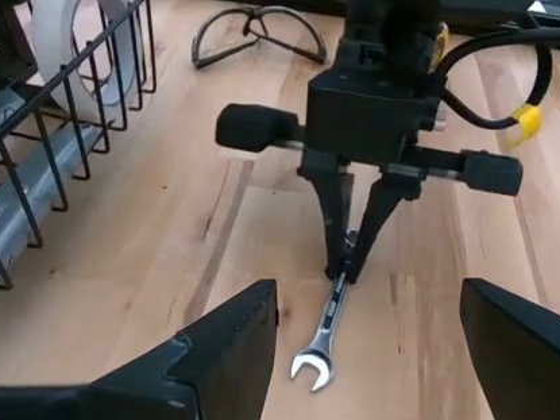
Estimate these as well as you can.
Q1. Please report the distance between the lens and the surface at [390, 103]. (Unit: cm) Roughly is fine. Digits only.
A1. 22

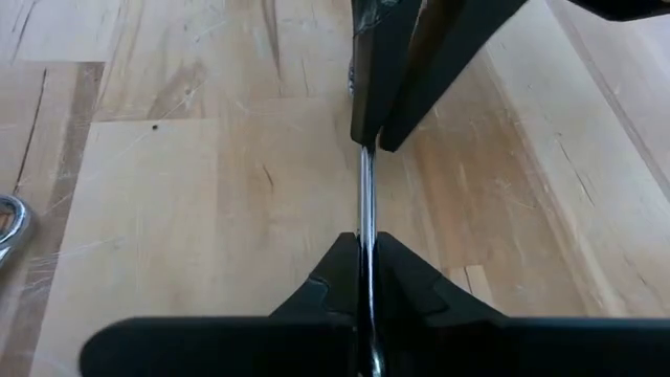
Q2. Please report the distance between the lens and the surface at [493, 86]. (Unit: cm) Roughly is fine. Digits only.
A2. 13

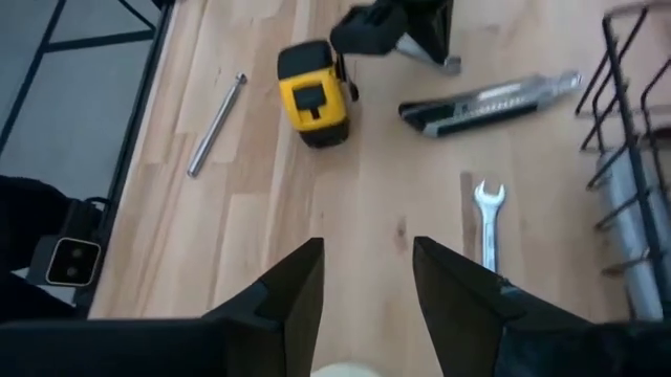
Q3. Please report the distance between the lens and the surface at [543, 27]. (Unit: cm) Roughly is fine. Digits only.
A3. 32

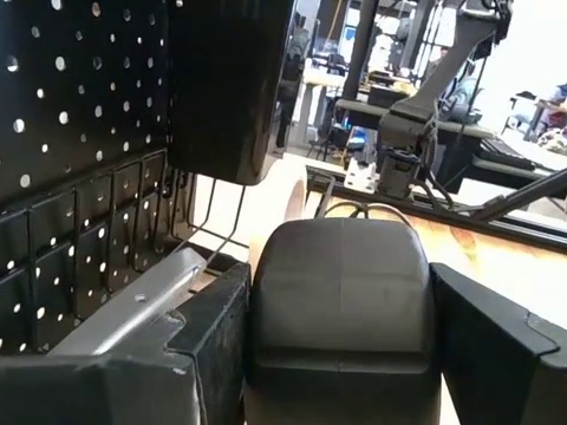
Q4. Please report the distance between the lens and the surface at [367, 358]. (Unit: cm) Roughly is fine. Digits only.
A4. 8

